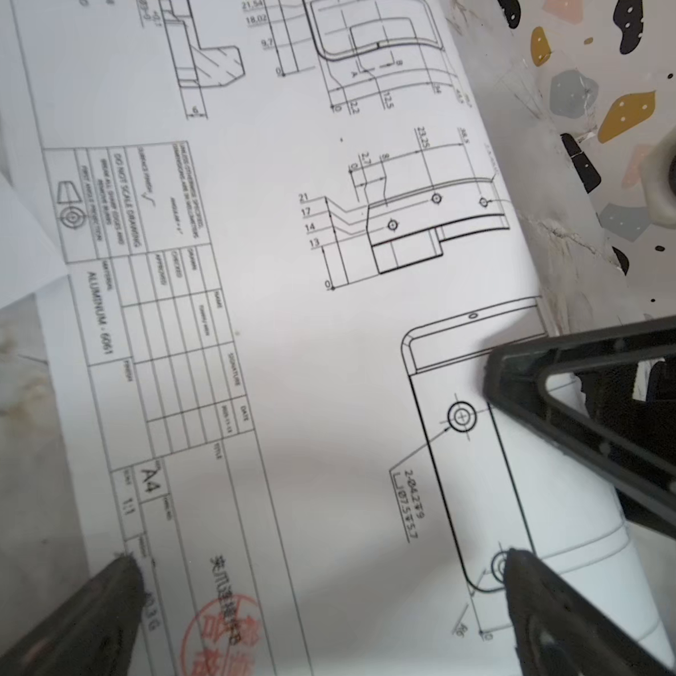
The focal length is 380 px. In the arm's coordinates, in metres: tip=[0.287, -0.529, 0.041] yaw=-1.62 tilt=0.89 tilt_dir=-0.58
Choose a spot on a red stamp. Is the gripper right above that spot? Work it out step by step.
Red stamp: pixel (223, 633)
Where the gripper would land: (279, 565)
Gap right in the picture ≈ -0.014 m
Gap up in the picture ≈ -0.015 m
Picture right, in the arm's axes = (cos(yaw), sin(yaw)) = (cos(-1.62), sin(-1.62)) = (-0.049, -0.999)
Picture up, in the arm's axes = (-sin(yaw), cos(yaw)) = (0.999, -0.049)
Move = gap right × picture right + gap up × picture up = -0.014 × (-0.049, -0.999) + (-0.015) × (0.999, -0.049) = (-0.014, 0.015) m
Goal = tip + move = (0.287, -0.529) + (-0.014, 0.015) = (0.273, -0.514) m
Length of the move = √((-0.014)² + 0.015²) = 0.021 m
Lined up (within 0.02 m)? 0.021 ≥ 0.02, so no
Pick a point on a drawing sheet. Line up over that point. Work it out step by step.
Drawing sheet: pixel (258, 174)
Where the gripper would land: (279, 565)
Gap right in the picture ≈ -0.014 m
Gap up in the picture ≈ 0.115 m
Picture right, in the arm's axes = (cos(yaw), sin(yaw)) = (cos(-1.62), sin(-1.62)) = (-0.049, -0.999)
Picture up, in the arm's axes = (-sin(yaw), cos(yaw)) = (0.999, -0.049)
Move = gap right × picture right + gap up × picture up = -0.014 × (-0.049, -0.999) + 0.115 × (0.999, -0.049) = (0.116, 0.008) m
Goal = tip + move = (0.287, -0.529) + (0.116, 0.008) = (0.403, -0.521) m
Length of the move = √(0.116² + 0.008²) = 0.116 m
Already lined up (within 0.02 m)? 0.116 ≥ 0.02, so no
